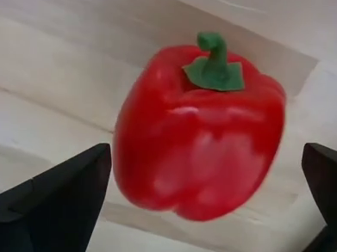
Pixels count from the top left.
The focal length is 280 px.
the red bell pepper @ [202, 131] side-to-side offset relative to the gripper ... 0.2 in to the left.
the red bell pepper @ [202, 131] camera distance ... 4.1 in.
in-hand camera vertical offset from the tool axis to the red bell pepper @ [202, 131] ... 0.5 in up.
